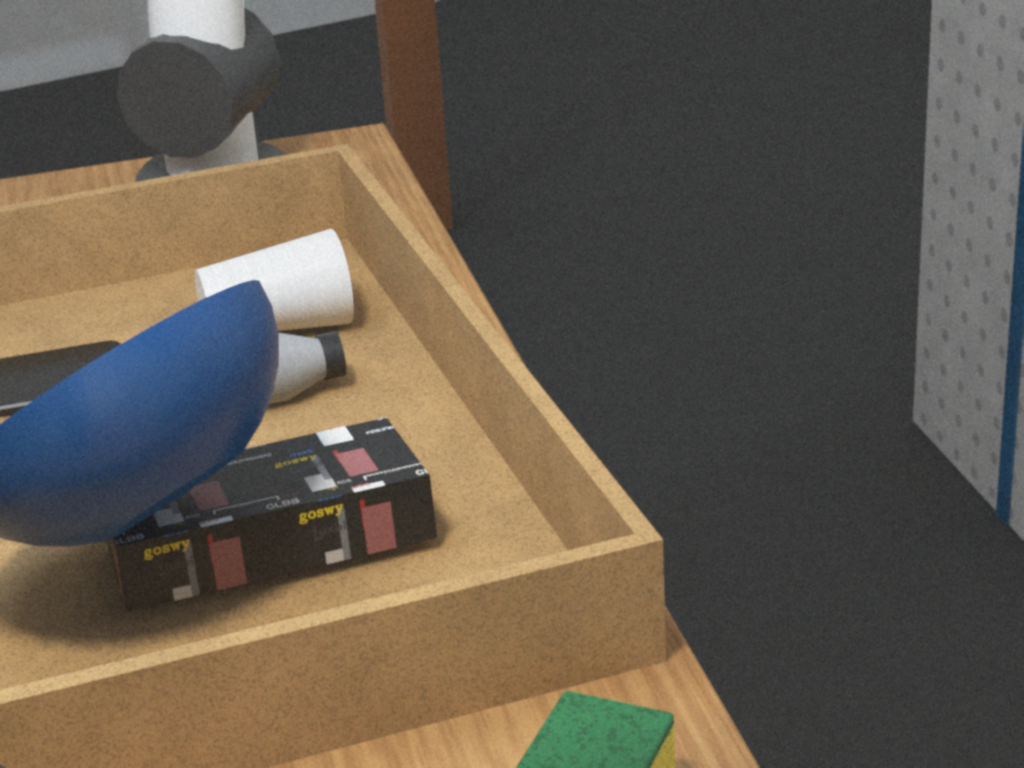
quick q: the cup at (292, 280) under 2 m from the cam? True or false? True.
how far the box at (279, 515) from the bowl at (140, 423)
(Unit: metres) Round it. About 0.14 m.
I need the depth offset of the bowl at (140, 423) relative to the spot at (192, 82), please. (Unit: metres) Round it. Depth difference is -0.53 m.
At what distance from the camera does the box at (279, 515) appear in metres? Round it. About 1.06 m.
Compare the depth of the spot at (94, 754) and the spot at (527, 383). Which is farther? That would be the spot at (527, 383).
